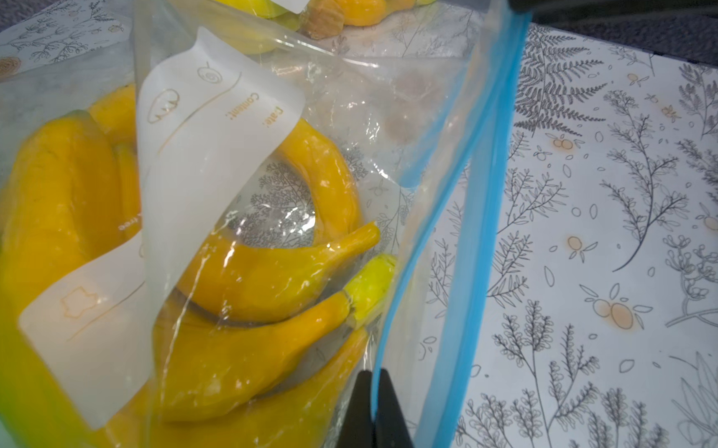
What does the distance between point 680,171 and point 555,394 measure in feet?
0.584

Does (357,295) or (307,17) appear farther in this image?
(307,17)

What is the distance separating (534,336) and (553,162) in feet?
0.390

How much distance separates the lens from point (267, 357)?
0.112m

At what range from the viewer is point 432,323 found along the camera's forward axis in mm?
153

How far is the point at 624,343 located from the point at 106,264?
24.3cm

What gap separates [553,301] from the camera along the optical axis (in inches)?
6.08

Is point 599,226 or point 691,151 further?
point 691,151

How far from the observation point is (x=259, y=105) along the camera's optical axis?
0.496ft

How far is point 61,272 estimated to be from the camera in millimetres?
113

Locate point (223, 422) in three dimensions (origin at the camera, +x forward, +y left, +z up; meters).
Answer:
(0.102, 0.048, -0.066)

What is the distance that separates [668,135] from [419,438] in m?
0.266

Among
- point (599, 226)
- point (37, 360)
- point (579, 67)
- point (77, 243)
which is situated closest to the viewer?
point (37, 360)

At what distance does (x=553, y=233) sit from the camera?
173mm

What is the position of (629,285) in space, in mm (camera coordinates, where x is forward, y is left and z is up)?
(155, -154, -33)

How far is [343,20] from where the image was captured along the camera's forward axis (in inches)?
10.54

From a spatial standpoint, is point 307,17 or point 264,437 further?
point 307,17

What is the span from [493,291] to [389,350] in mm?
67

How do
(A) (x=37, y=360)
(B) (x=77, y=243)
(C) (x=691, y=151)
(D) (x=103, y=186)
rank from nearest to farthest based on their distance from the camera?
1. (A) (x=37, y=360)
2. (B) (x=77, y=243)
3. (D) (x=103, y=186)
4. (C) (x=691, y=151)

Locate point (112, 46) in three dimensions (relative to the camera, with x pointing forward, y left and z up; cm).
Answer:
(29.2, 24.7, 16.8)

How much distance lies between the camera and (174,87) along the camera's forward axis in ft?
0.444

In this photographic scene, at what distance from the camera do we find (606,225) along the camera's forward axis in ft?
0.567

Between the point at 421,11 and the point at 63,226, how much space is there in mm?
331
